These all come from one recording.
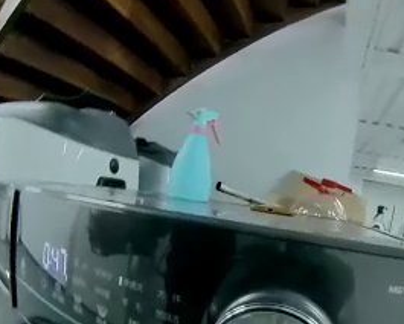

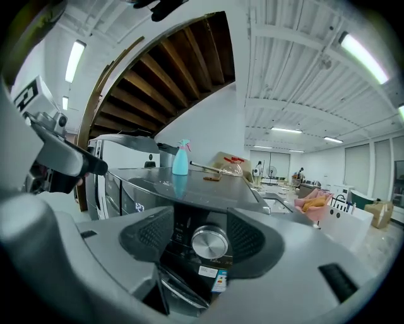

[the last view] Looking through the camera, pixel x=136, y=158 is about 0.6 m away.
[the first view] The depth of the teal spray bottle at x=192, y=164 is 0.4 m.
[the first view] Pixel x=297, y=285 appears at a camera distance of 0.1 m.
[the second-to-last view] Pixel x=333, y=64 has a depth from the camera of 1.6 m.
